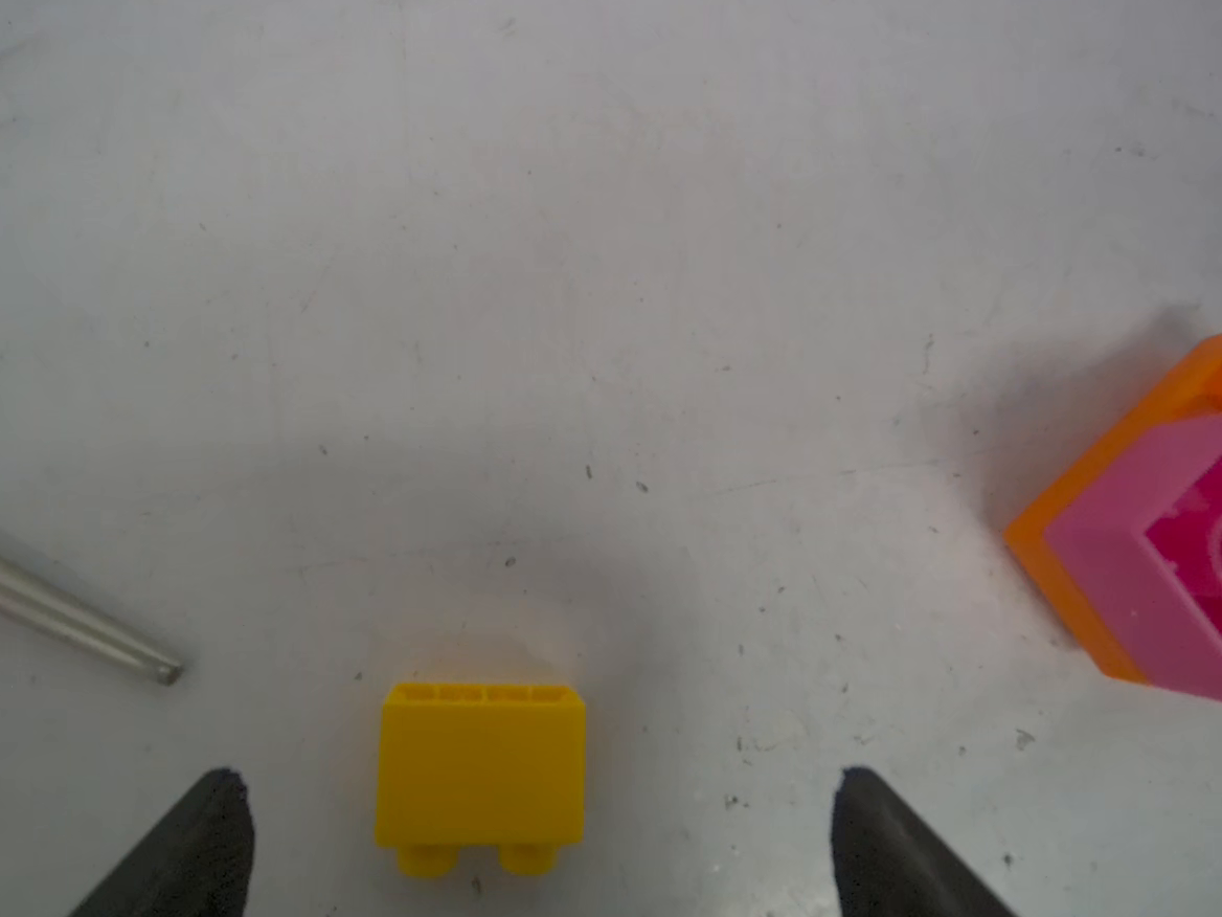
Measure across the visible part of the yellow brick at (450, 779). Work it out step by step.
Real span: about 3.1 cm
Edge pixels: (377, 778), (585, 783)
Span in pixels = sqrt((585 - 377)^2 + (783 - 778)^2) = 208 px
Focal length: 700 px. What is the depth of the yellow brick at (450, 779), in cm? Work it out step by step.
Depth = focal length * real span / span in pixels = 700 * 3.1 / 208 = 10.4 cm
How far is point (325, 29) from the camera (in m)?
0.13
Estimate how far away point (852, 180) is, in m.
0.14
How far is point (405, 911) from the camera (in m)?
0.11
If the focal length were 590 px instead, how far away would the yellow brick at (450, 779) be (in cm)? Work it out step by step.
Depth = focal length * real span / span in pixels = 590 * 3.1 / 208 = 8.8 cm
